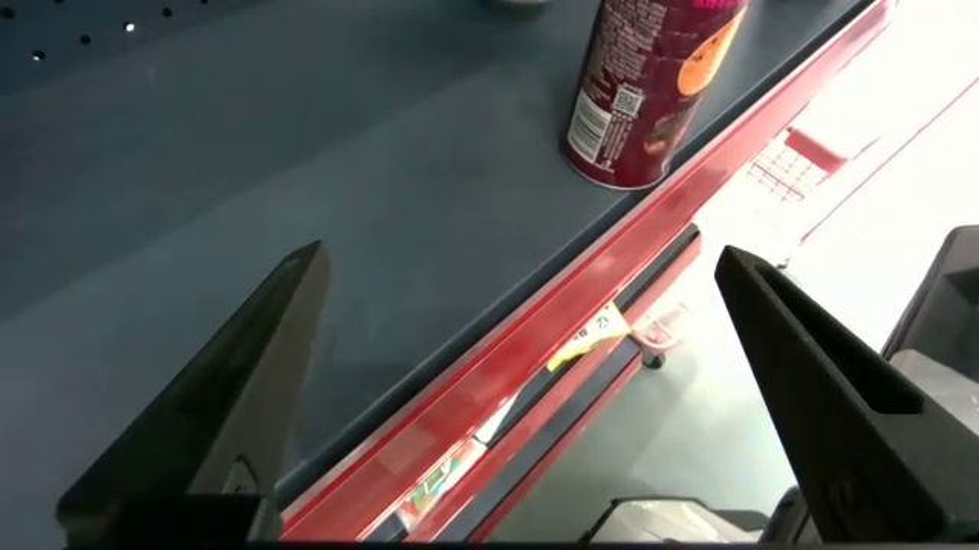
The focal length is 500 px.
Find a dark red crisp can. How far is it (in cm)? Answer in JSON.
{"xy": [661, 38], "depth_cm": 21.7}
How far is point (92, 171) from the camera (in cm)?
26.2
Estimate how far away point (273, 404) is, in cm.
9.0
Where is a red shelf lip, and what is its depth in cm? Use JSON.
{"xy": [358, 494], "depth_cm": 19.8}
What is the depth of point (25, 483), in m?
0.181
